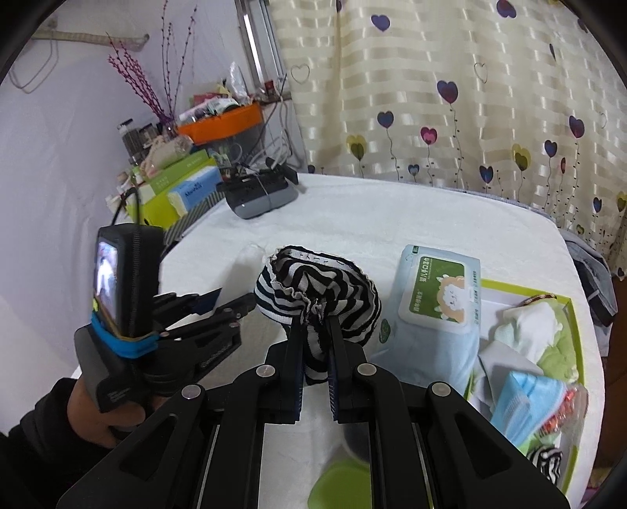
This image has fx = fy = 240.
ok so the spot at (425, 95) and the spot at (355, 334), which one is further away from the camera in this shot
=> the spot at (425, 95)
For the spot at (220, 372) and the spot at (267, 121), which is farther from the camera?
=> the spot at (267, 121)
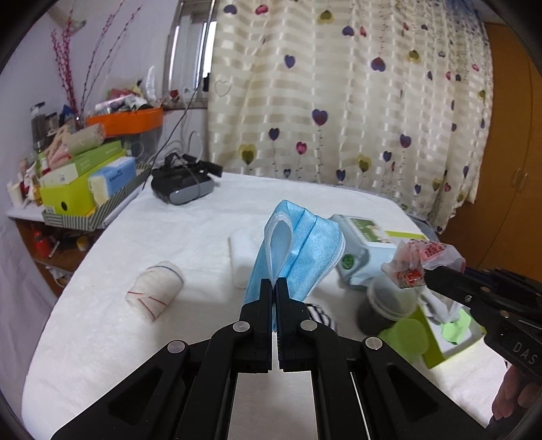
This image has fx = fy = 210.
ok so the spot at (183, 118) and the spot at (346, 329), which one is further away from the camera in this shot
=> the spot at (183, 118)
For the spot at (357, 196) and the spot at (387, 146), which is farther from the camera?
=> the spot at (387, 146)
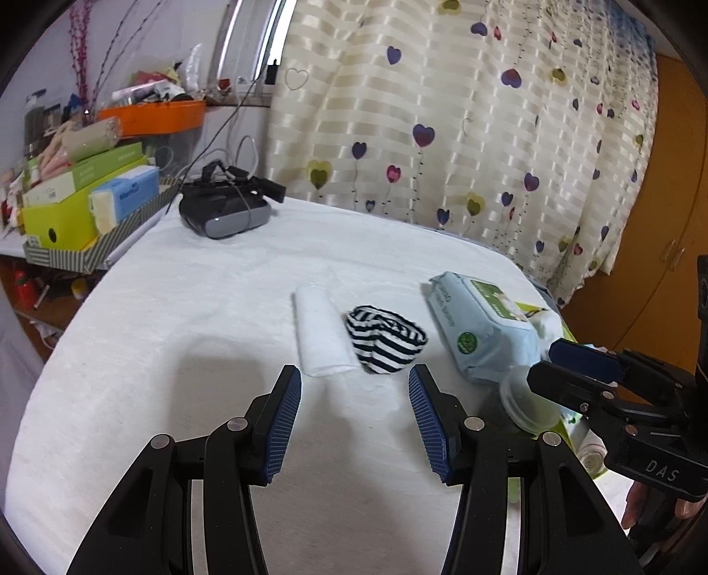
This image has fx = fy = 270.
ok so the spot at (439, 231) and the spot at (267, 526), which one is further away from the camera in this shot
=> the spot at (439, 231)
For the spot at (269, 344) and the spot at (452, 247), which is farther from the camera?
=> the spot at (452, 247)
